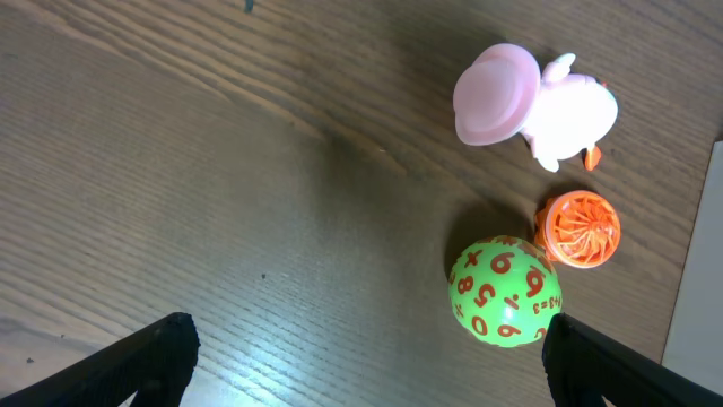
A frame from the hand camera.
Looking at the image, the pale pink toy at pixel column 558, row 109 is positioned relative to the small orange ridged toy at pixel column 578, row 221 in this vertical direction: up.
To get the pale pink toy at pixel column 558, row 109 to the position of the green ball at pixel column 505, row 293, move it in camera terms 0.05 meters to the left, 0.11 meters down and 0.04 meters back.
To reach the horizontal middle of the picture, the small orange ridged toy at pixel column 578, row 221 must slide left.
